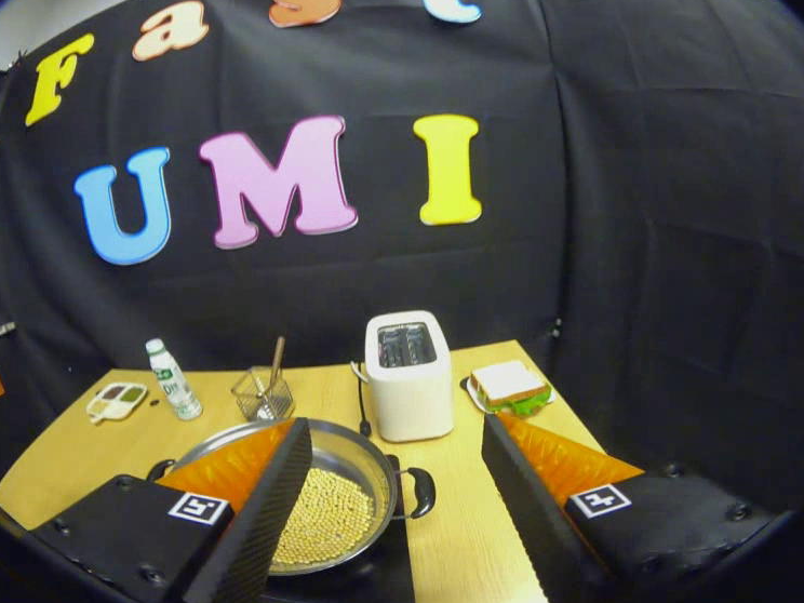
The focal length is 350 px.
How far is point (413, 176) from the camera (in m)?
0.857
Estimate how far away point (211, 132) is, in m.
0.752
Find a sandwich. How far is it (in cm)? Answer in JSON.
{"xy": [509, 387], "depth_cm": 53.7}
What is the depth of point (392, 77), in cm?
78.6
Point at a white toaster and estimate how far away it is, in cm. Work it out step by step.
Location: (409, 372)
Opposite edges: (366, 383), (452, 370)
Apparent size = sqrt((452 - 366)**2 + (383 - 370)**2) = 87 px
True size ~ 12.3 cm
Distance = focal length * true size / apparent size = 350 * 12.3 / 87 = 49.5 cm
